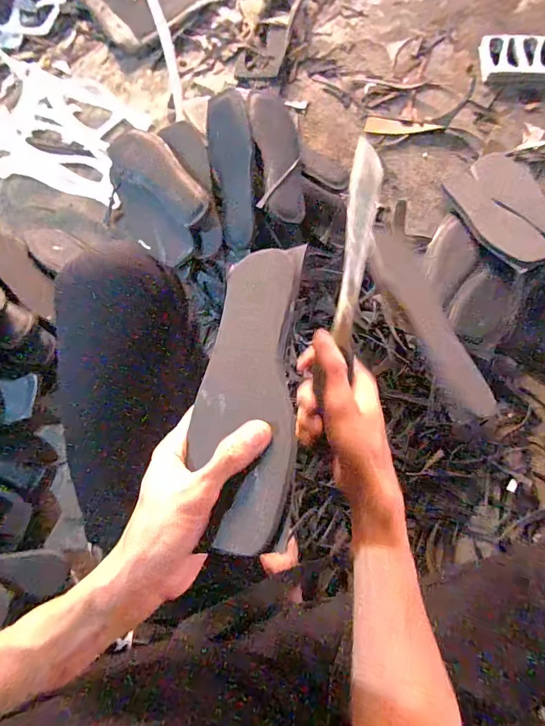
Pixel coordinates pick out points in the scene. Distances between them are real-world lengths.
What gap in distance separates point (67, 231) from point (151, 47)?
0.448 metres

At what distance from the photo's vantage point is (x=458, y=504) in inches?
25.42

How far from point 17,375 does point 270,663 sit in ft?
1.718

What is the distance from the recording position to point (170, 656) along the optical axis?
0.363 m

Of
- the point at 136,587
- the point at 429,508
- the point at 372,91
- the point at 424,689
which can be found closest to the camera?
the point at 136,587

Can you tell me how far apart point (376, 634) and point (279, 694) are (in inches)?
4.44

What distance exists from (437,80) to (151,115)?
0.571m

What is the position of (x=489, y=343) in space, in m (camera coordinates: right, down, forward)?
(0.358, -0.032, 0.690)

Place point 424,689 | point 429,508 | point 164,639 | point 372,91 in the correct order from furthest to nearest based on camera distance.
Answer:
point 372,91
point 429,508
point 164,639
point 424,689

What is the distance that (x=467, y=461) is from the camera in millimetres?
656

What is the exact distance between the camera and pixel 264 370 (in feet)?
1.055

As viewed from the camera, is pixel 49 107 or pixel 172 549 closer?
pixel 172 549

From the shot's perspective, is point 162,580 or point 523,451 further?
point 523,451

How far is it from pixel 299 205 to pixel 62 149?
49.8 centimetres

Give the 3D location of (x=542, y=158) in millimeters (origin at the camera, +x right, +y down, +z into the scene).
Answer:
(511, -387, 790)

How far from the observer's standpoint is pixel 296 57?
2.768 feet

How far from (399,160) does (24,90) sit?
0.759m

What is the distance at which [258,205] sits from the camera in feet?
2.139

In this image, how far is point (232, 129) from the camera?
66.1cm

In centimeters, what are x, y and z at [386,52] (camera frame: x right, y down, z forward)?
(23.1, -62.7, 84.2)

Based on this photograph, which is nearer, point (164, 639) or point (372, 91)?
point (164, 639)

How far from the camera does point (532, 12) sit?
0.868 metres

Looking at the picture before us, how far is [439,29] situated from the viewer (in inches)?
33.71
